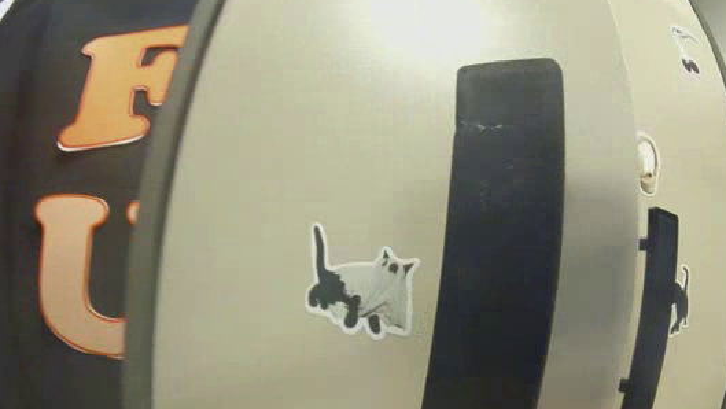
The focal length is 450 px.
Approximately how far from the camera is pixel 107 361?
62.0 cm

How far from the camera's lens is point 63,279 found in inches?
24.88

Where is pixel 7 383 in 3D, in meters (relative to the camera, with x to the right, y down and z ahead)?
(-0.674, 0.328, 0.557)

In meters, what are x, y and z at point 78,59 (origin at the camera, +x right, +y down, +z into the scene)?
(-0.561, -0.383, 0.727)

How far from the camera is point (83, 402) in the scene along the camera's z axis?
1.941 feet

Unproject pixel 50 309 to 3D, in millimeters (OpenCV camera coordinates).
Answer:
(-555, 175, 614)

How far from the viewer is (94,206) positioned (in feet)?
2.20

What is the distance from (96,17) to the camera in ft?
2.50

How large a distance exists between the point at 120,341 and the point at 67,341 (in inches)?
4.22

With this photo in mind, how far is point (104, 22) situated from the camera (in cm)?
75.9

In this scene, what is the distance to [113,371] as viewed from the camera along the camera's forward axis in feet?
2.03

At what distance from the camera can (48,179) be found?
66.3cm

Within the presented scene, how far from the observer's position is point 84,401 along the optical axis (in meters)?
0.59
